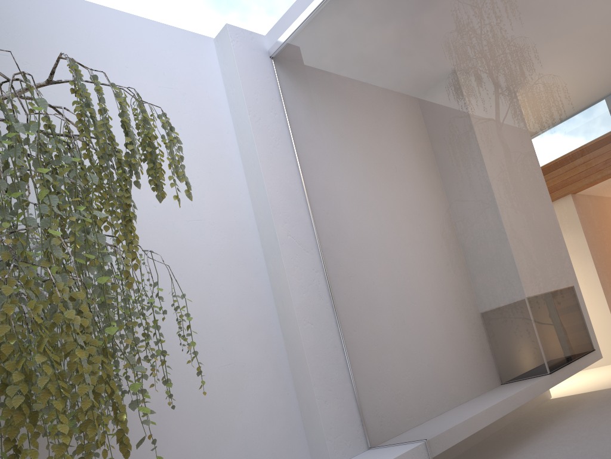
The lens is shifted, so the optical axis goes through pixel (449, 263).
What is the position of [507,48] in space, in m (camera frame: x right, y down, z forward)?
(0.27, -1.03, 2.40)

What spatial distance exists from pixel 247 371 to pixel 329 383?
0.48m

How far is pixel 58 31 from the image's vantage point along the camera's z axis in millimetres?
2720

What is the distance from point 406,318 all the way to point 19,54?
7.93ft

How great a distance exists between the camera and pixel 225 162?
324 centimetres

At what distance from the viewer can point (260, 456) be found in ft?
9.27

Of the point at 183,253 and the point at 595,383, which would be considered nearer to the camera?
the point at 595,383

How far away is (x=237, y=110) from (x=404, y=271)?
164cm

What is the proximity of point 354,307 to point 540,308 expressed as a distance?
131 cm

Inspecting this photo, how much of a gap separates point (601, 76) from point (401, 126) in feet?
3.81

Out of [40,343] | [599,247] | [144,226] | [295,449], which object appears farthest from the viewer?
[295,449]

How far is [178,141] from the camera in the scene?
1838 millimetres

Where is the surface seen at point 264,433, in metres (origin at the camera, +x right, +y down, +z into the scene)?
(-1.03, 0.98, 2.89)

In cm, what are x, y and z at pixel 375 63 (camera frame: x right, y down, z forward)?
(-44, -117, 294)

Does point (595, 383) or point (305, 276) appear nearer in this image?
point (595, 383)

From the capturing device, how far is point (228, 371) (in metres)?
2.84

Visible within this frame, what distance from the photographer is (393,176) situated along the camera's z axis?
2903 millimetres

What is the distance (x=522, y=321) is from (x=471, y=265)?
405 millimetres

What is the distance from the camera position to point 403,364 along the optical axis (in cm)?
294

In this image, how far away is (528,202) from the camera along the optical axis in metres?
2.38

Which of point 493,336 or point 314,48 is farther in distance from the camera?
point 314,48

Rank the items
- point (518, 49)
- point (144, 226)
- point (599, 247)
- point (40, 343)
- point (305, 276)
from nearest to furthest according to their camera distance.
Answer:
point (40, 343) → point (599, 247) → point (518, 49) → point (144, 226) → point (305, 276)

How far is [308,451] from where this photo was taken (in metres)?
3.05
